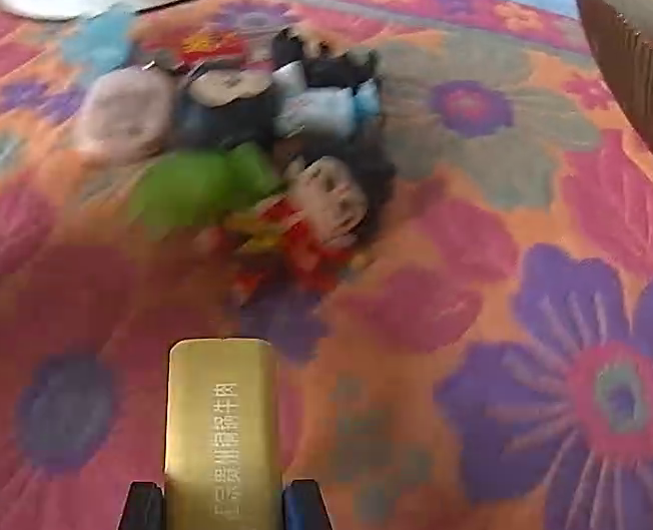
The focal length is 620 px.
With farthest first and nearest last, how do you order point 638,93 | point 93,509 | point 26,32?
1. point 26,32
2. point 638,93
3. point 93,509

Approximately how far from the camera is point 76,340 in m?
0.167

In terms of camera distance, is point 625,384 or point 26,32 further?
point 26,32

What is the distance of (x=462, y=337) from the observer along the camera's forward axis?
0.181 metres

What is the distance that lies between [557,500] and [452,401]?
1.60 inches

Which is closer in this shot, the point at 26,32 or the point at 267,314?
the point at 267,314

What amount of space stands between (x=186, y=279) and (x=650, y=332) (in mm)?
155

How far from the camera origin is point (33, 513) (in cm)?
13.1

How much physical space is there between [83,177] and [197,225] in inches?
2.03

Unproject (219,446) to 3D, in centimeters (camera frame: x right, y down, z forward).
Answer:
(-2.0, 3.4, 11.1)

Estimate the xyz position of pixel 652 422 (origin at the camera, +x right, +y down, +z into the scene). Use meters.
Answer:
(0.102, 0.044, 0.167)

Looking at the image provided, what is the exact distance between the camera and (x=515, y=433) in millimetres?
161

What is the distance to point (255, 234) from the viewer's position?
176 mm

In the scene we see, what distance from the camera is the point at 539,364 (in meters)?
0.176

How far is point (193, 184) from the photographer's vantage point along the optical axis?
17.8 cm

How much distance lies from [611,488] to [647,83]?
137 millimetres

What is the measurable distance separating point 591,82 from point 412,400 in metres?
0.221

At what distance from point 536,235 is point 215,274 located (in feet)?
0.371

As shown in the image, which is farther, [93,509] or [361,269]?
[361,269]

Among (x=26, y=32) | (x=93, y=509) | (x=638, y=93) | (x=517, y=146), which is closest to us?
(x=93, y=509)

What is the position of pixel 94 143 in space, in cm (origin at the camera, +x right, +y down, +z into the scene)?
(-8.3, -4.6, 21.3)

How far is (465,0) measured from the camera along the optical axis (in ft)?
1.085

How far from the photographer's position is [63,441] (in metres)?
0.146
